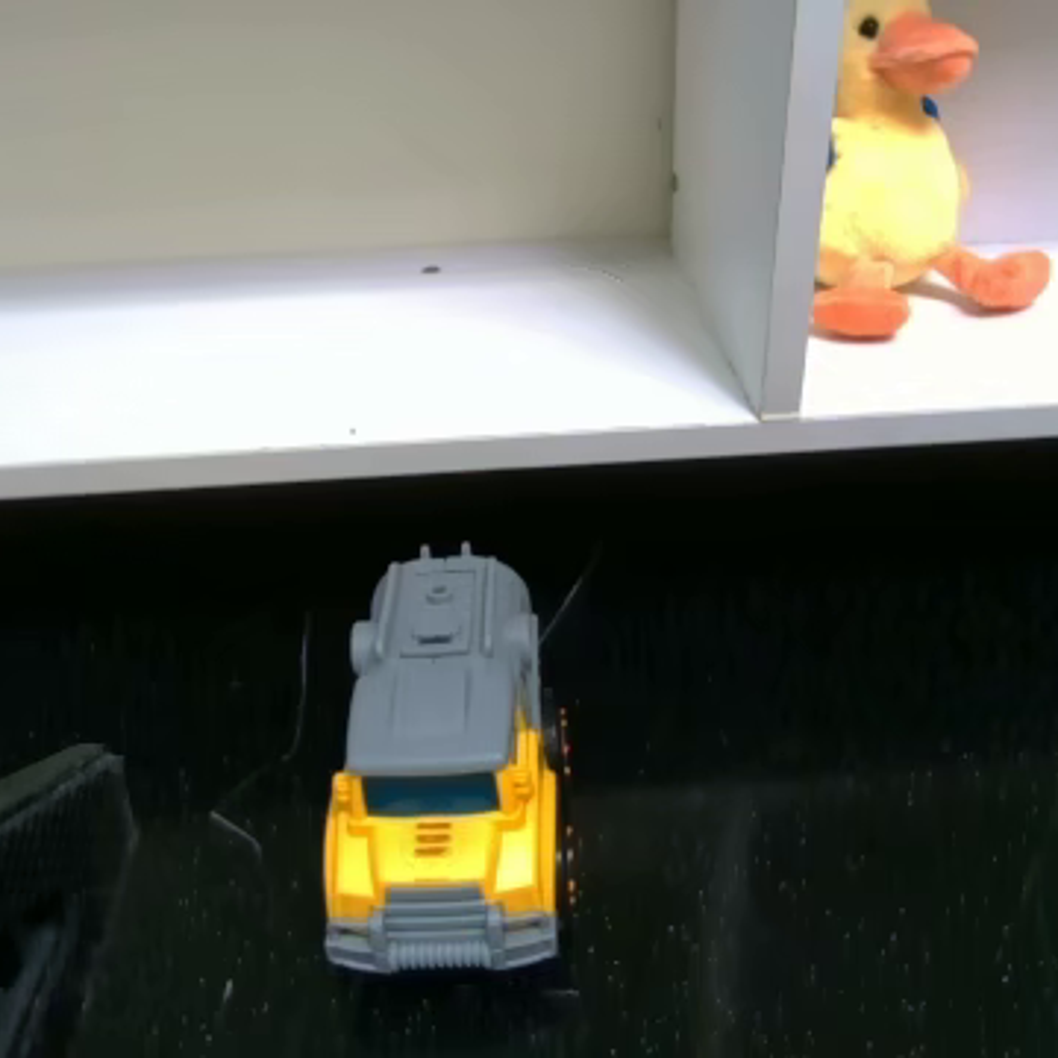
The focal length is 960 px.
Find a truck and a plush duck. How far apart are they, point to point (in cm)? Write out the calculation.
Truck: at (448, 839), depth: about 22.3 cm
Plush duck: at (897, 180), depth: about 33.2 cm
Gap across the image: about 24.4 cm
Depth gap = 33.2 - 22.3 = 10.9 cm
Distance = sqrt(gap across the image^2 + depth gap^2) = sqrt(24.4^2 + 10.9^2) = 26.7 cm
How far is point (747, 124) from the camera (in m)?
0.288
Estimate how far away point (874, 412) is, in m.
0.289
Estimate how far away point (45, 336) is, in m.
0.382
